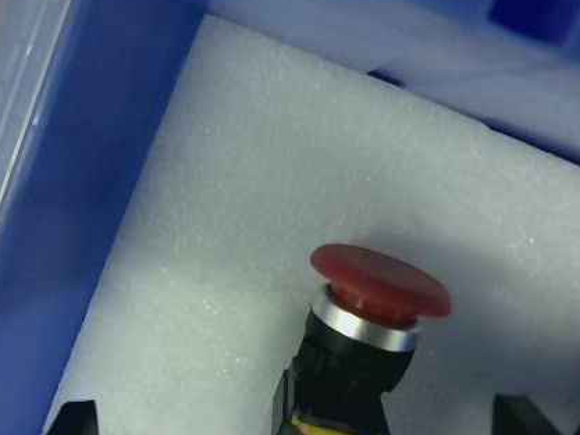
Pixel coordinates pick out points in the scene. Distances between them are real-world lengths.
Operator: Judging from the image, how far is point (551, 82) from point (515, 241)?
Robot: approx. 10.4 centimeters
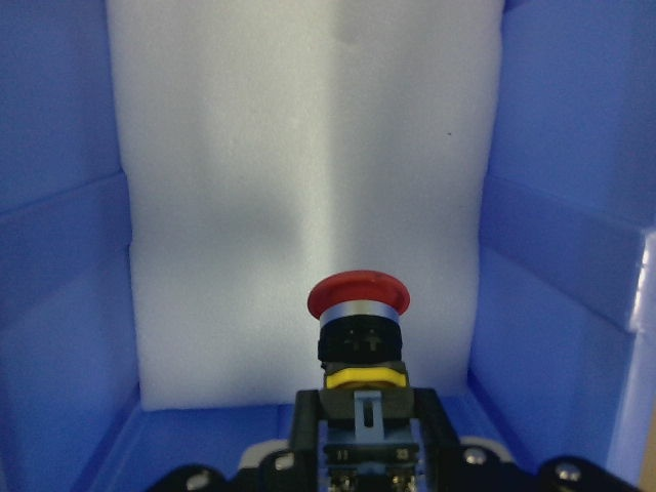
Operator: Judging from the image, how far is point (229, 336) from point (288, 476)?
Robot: approx. 15.3 centimeters
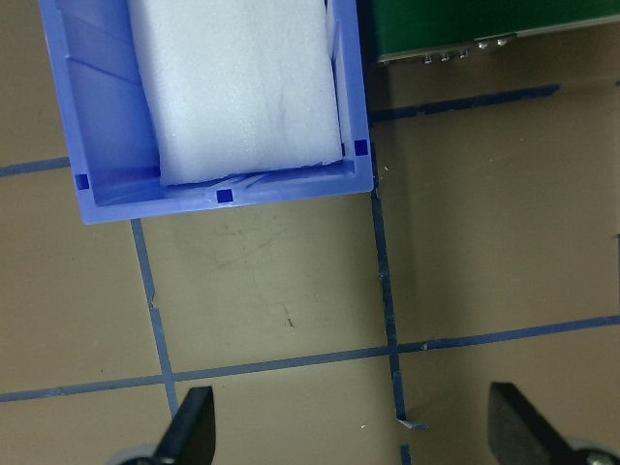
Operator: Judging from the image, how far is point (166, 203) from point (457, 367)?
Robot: approx. 34.3 centimeters
